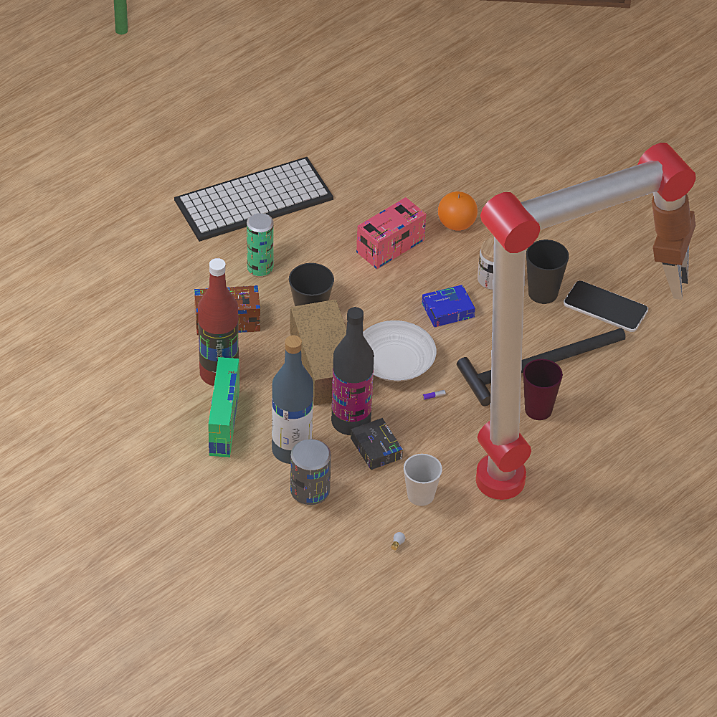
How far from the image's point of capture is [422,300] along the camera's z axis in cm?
519.3

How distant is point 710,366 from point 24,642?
1458 mm

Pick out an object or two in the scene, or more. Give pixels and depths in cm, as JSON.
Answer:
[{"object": "cup", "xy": [540, 388], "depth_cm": 492.2}, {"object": "box", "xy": [318, 343], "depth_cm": 502.5}]

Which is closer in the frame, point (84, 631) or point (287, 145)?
point (84, 631)

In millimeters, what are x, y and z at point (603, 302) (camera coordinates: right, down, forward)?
(489, -112, 5211)

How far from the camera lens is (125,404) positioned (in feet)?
16.421

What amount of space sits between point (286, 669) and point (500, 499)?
0.553 metres

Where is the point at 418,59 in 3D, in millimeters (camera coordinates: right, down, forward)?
(131, -653, 5696)

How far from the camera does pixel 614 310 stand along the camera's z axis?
519.6 centimetres

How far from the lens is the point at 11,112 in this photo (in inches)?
218.31

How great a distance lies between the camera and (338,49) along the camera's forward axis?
5.710 m

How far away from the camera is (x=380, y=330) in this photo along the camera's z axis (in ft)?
16.801

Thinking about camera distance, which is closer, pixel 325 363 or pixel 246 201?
pixel 325 363

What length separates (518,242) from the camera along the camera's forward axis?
4.350 metres

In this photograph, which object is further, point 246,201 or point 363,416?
point 246,201

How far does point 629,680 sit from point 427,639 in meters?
0.365

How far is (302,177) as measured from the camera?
17.761 ft

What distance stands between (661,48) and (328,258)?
3.236ft
